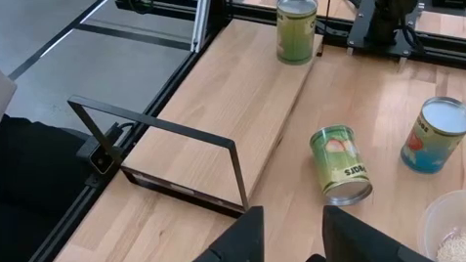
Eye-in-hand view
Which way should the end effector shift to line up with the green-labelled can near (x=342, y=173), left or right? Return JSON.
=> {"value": "right"}
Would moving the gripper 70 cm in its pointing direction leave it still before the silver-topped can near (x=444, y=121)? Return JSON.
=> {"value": false}
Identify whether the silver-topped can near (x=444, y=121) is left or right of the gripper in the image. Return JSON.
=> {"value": "right"}
